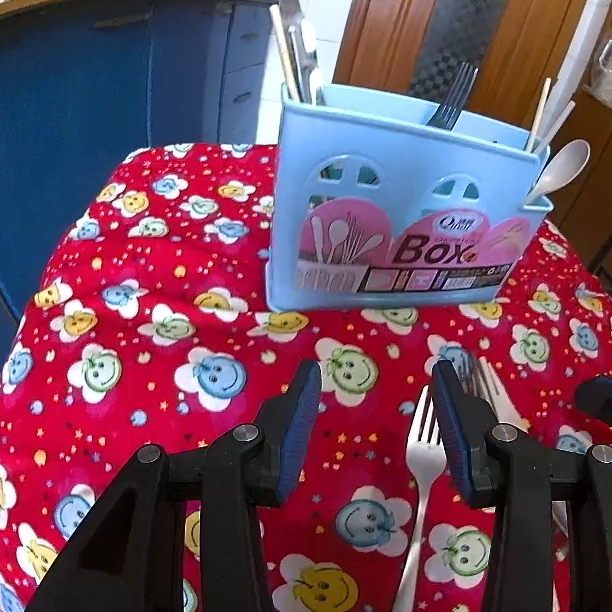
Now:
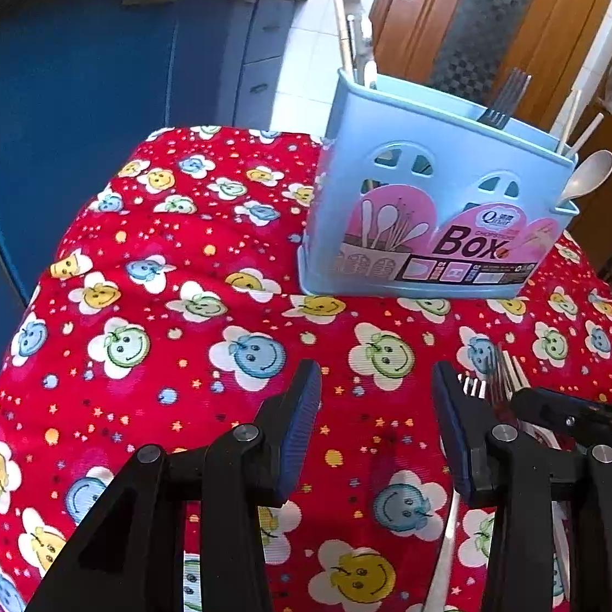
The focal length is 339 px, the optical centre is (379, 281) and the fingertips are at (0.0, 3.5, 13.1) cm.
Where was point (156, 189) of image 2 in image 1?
[130, 213]
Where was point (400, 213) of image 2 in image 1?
[351, 226]
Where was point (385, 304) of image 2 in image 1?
[348, 317]
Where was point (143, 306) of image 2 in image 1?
[117, 331]
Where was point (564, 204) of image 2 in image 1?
[536, 200]
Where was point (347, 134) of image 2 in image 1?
[288, 152]
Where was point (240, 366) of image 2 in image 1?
[203, 387]
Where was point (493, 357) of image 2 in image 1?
[467, 365]
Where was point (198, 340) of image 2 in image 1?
[165, 363]
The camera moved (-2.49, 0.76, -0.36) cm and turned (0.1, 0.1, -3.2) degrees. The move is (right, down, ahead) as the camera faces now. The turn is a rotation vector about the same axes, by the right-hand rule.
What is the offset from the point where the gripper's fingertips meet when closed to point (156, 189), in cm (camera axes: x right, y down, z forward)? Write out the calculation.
Same point in image 1: (130, 213)
Lens distortion: too large to triangulate
Estimated depth: about 25.2 cm
Right of the camera: about -20.4 cm
Down from the camera: about -8.3 cm
From the fingertips = (right, down, depth) - fingertips = (-20.4, -8.3, 25.2) - (0.0, 3.5, 13.1) = (-20.4, -11.8, 12.1) cm
Between the fingers? no
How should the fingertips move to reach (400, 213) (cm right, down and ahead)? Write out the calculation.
Same point in image 1: (351, 226)
Lens distortion: small
Corrected for the turn = (351, 226) rotated by (-0.1, -0.1, 3.2) degrees = (354, 225)
Disparity in x = 354 - 400 = -46 px
Pixels from centre = 354 - 379 = -25 px
Depth = (focal length * move right - pixels from centre * move ahead) / disparity = (339 * (-2.49) - (-25) * (-0.36)) / (-46) = (-844.11 - 9) / (-46) = -853.11 / (-46) = 18.5 cm
Right of the camera = (x - centre x) * depth / focal length = (400 - 379) * 18.5 / 339 = 1.1 cm
Down from the camera = (y - centre y) * depth / focal length = (213 - 281) * 18.5 / 339 = -3.7 cm
From the fingertips = (right, down, depth) - fingertips = (1.1, -3.7, 18.5) - (0.0, 3.5, 13.1) = (1.1, -7.2, 5.4) cm
Between the fingers? no
